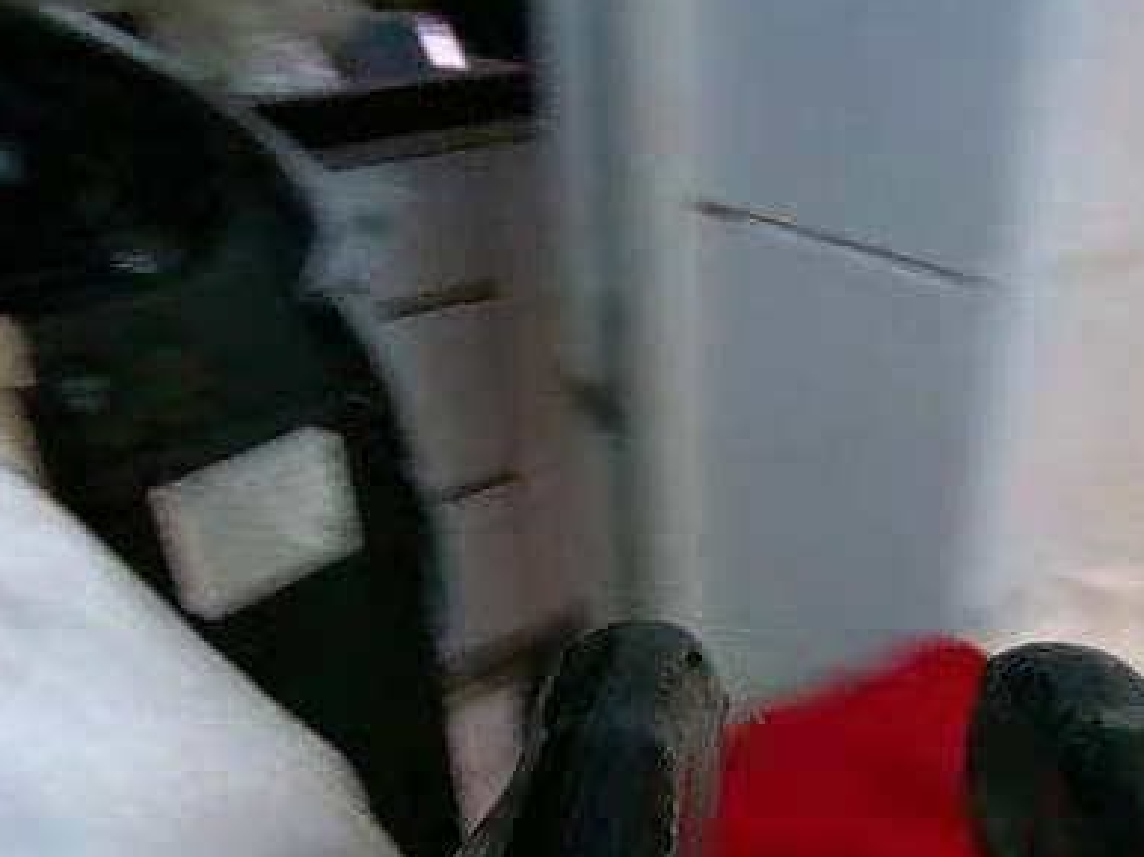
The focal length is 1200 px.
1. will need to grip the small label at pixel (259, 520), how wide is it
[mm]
That'd be about 51 mm.
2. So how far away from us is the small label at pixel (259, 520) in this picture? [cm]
That's 42.8 cm.
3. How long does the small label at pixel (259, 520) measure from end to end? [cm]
Around 7.2 cm long.
